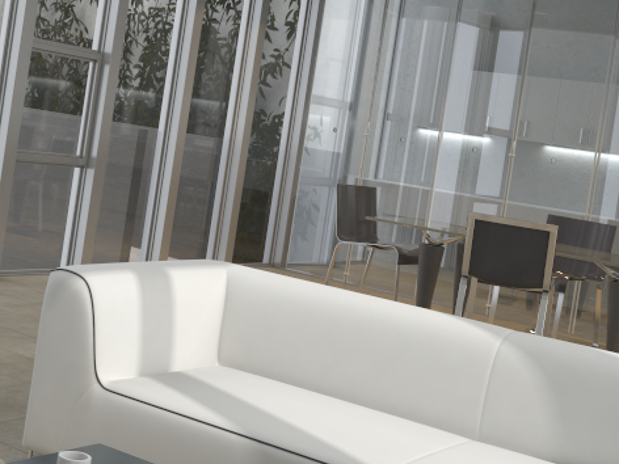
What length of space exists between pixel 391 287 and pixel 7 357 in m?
5.15

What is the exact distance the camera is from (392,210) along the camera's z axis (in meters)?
10.1

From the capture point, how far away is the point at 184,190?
9.43 meters

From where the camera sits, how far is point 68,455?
105 inches

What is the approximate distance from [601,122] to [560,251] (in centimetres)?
194

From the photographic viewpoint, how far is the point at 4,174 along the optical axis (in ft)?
24.7

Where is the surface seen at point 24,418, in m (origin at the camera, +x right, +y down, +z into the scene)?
(-1.11, 0.72, 4.51)

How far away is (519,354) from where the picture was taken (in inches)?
149

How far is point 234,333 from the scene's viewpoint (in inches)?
168

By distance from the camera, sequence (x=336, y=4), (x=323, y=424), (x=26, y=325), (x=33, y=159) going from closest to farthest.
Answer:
(x=323, y=424), (x=26, y=325), (x=33, y=159), (x=336, y=4)

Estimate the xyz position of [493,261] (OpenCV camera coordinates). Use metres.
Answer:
(1.13, 0.18, 7.35)

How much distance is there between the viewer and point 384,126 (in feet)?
33.3

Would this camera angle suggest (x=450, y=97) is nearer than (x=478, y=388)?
No

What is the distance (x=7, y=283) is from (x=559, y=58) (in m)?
4.71

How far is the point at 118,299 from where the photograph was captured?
12.5 ft

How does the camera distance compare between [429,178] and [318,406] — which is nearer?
[318,406]

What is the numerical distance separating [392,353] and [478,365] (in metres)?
0.29

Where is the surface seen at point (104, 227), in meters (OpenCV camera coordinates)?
(-1.54, -0.03, 8.65)

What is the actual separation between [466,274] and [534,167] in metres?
2.34

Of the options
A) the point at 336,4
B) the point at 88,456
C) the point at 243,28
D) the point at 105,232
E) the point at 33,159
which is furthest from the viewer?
the point at 336,4

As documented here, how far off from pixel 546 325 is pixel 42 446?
15.5 feet

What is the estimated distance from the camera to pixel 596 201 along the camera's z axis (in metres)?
9.29
